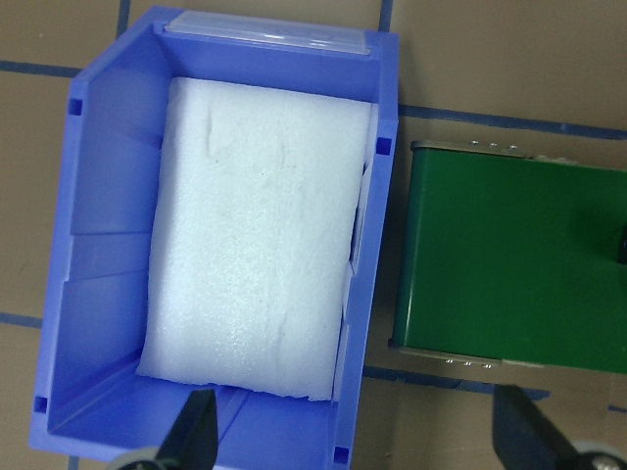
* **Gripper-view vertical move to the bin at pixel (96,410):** down
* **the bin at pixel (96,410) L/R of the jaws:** left
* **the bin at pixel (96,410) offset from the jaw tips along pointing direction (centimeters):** 15.3
